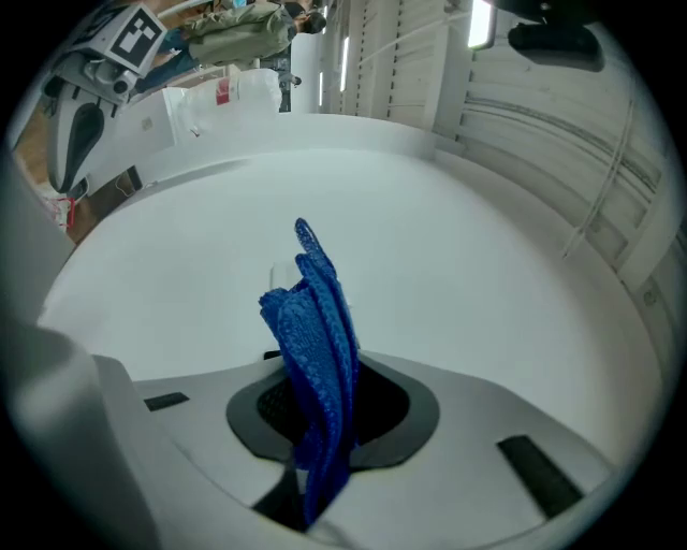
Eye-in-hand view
(1) Work out whether the point at (305, 317) or the point at (352, 255) is the more distant one.
Solution: point at (352, 255)
(2) Range to the point at (321, 207) in cm? Number only.
Solution: 33.9
(3) Could you work out the distance between the point at (305, 317) and the point at (390, 241) in cm? Number only.
Solution: 23.2
